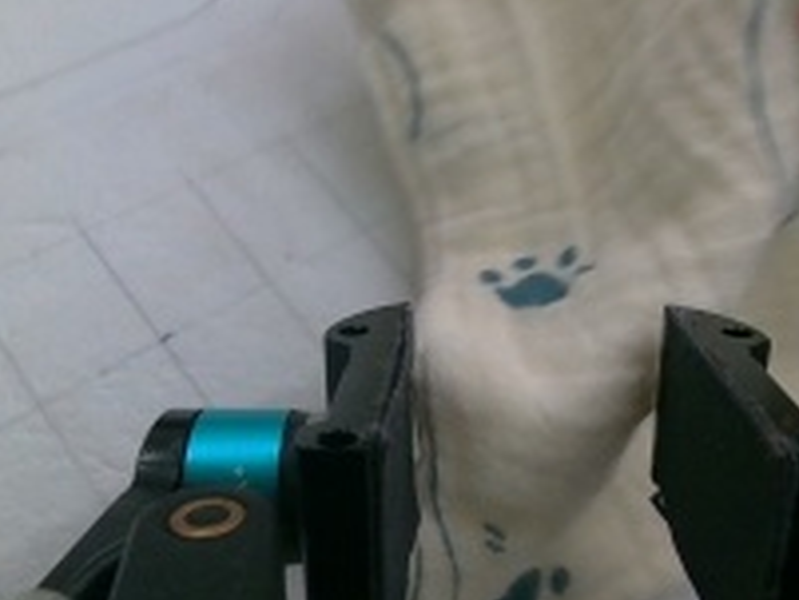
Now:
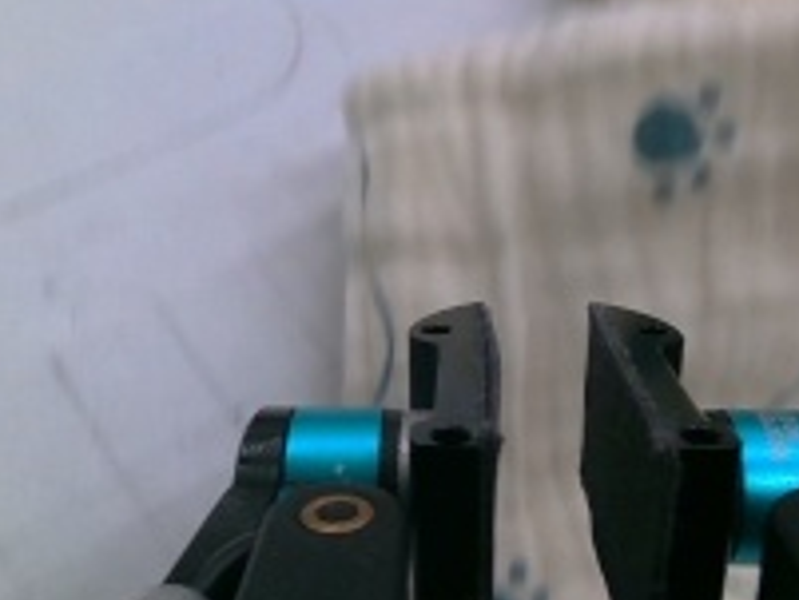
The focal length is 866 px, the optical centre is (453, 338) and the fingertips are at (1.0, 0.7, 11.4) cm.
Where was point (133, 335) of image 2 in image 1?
[53, 257]
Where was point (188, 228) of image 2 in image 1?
[115, 147]
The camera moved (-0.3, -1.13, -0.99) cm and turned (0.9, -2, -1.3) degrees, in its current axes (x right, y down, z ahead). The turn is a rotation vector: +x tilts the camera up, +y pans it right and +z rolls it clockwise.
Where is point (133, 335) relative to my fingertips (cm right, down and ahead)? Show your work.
In image 1: (53, 257)
Lens distortion: small
Without the rotation = (53, 257) rotated by (-0.9, 2, 1.3) degrees = (91, 263)
Shift in y = 263 − 335 = -72 px
Pixels from centre = 263 − 338 = -75 px
Depth = (focal length × move down − pixels from centre × move ahead) / shift = (866 × (-1.13) − (-75) × (-0.99)) / (-72) = (-978.58 − 74.25) / (-72) = -1052.83 / (-72) = 14.6 cm
Right of the camera = (x − centre x) × depth / focal length = (133 − 453) × 14.6 / 866 = -5.4 cm
Down from the camera = (y − centre y) × depth / focal length = (335 − 338) × 14.6 / 866 = -0.1 cm
Offset = (right, down, depth) − fingertips = (-5.4, -0.1, 14.6) − (1.0, 0.7, 11.4) = (-6.4, -0.8, 3.2) cm
Between the fingers? no
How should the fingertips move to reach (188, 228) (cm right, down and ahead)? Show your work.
In image 1: (115, 147)
Lens distortion: small
Without the rotation = (115, 147) rotated by (-0.9, 2, 1.3) degrees = (155, 156)
Shift in y = 156 − 228 = -72 px
Pixels from centre = 156 − 338 = -182 px
Depth = (focal length × move down − pixels from centre × move ahead) / shift = (866 × (-1.13) − (-182) × (-0.99)) / (-72) = (-978.58 − 180.18) / (-72) = -1158.76 / (-72) = 16.1 cm
Right of the camera = (x − centre x) × depth / focal length = (188 − 453) × 16.1 / 866 = -4.9 cm
Down from the camera = (y − centre y) × depth / focal length = (228 − 338) × 16.1 / 866 = -2.0 cm
Offset = (right, down, depth) − fingertips = (-4.9, -2.0, 16.1) − (1.0, 0.7, 11.4) = (-5.9, -2.7, 4.7) cm
Between the fingers? no
